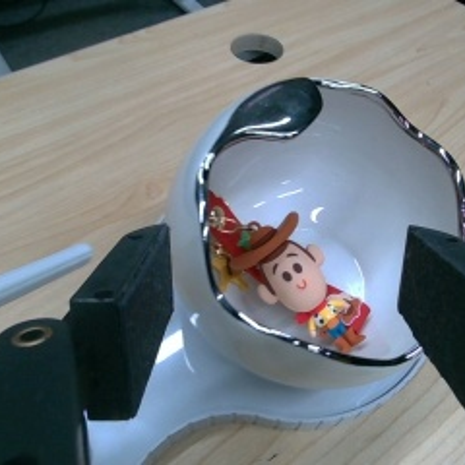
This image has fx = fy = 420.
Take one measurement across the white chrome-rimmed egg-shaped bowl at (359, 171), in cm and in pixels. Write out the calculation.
Physical span ≈ 13.4 cm
Edge pixels: (258, 374), (366, 88)
Span in pixels = √((366 − 258)² + (374 − 88)²) = 306 px
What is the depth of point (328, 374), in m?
0.151
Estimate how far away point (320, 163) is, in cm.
22.0
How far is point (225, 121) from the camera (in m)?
0.158
